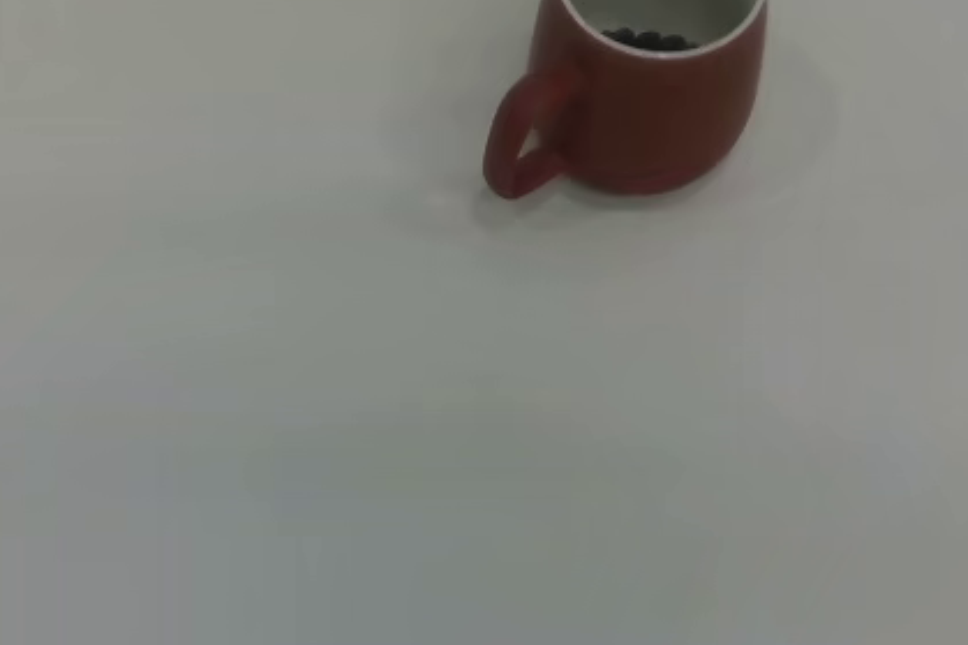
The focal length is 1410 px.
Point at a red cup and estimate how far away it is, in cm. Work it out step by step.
Location: (641, 72)
Edges: (527, 71), (761, 71)
Span in the image = 761 - 527 = 234 px
True span ≈ 8.9 cm
Distance = focal length × true span / span in the image = 1410 × 8.9 / 234 = 53.6 cm
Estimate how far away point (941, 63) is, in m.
0.61
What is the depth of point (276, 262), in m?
0.58
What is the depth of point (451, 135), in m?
0.60
